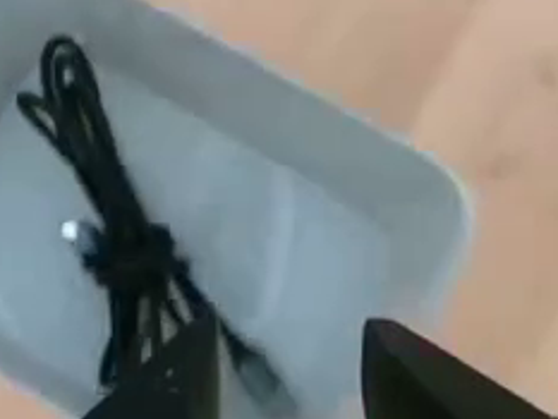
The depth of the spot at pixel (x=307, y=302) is 12.6 inches.
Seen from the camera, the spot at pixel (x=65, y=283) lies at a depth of 12.4 inches.
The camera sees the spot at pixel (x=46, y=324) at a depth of 12.3 inches.
